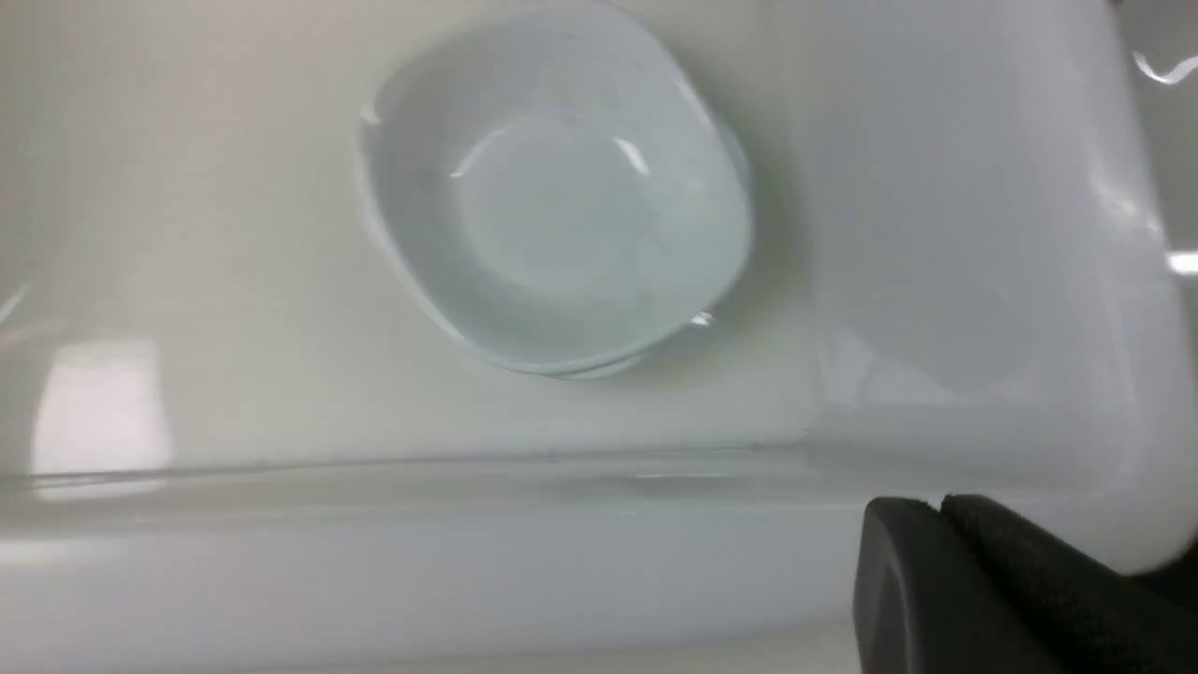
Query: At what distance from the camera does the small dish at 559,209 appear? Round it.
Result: 30 centimeters
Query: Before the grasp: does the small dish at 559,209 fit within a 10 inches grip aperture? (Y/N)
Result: Y
